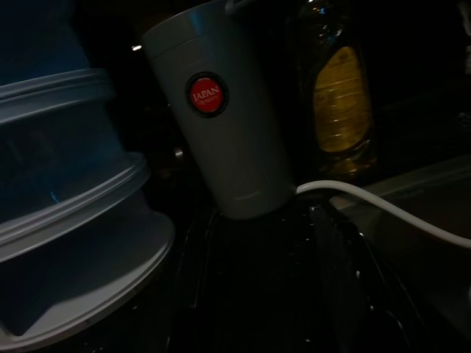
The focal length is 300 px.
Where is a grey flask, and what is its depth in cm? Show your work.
Location: (220, 118)
Opposite edges: (183, 132), (267, 92)
Span in pixels = sqrt((267 - 183)^2 + (132 - 92)^2) = 93 px
Physical span ≈ 10.9 cm
Distance from the camera = focal length * physical span / span in pixels = 300 * 10.9 / 93 = 35.2 cm
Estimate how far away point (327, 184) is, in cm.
38.8
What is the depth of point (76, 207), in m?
0.259
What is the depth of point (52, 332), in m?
0.273
